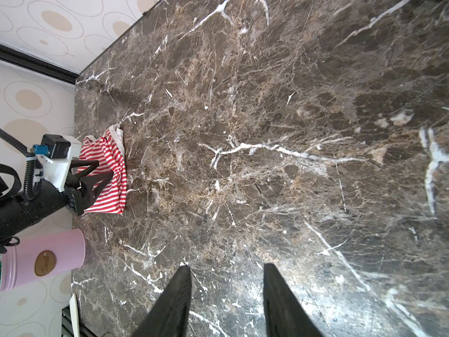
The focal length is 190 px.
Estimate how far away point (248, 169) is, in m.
0.263
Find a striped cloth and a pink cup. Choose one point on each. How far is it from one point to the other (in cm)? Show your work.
Striped cloth: pixel (104, 149), depth ≈ 45.3 cm
Pink cup: pixel (42, 256), depth ≈ 46.0 cm
Gap across the image ≈ 29.0 cm
Depth gap = 46.0 − 45.3 = 0.7 cm
Total distance = √(gap across the image² + depth gap²) = √(29.0² + 0.7²) = 29.0 cm
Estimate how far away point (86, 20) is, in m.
0.473
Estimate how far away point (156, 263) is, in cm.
36.2
